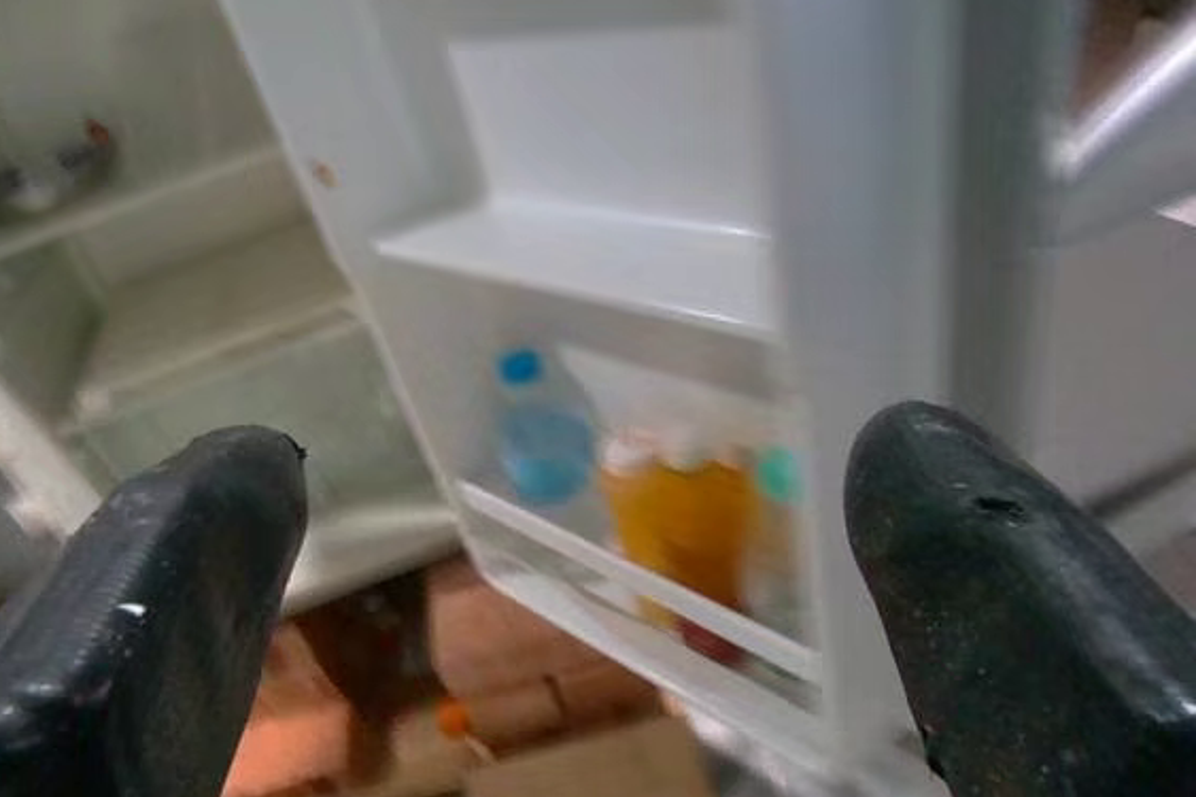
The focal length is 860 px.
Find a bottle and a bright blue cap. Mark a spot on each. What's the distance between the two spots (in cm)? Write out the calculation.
Bottle: at (547, 455), depth ≈ 64.4 cm
Bright blue cap: at (519, 366), depth ≈ 61.2 cm
Offset across the image ≈ 6.8 cm
Depth offset = 64.4 − 61.2 = 3.2 cm
Straight-line distance = √(offset across the image² + depth offset²) = √(6.8² + 3.2²) = 7.5 cm
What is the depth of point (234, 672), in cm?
8.1
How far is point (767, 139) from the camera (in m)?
0.288
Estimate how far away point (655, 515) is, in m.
0.567
